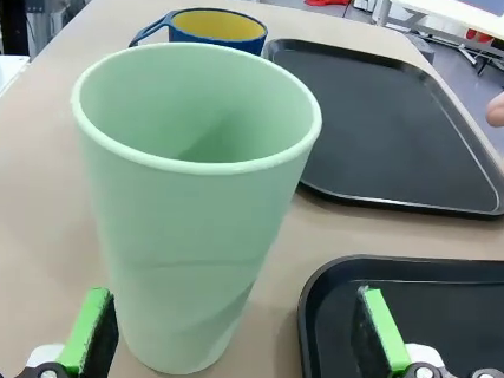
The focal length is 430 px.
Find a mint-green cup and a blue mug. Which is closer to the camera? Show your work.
Mint-green cup: at (200, 132), depth ~ 20.3 cm
Blue mug: at (213, 20), depth ~ 35.3 cm
Compare the depths: 20.3 < 35.3
Answer: mint-green cup
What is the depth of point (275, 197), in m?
0.138
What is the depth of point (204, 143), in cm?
20.6
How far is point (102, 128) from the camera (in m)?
0.169
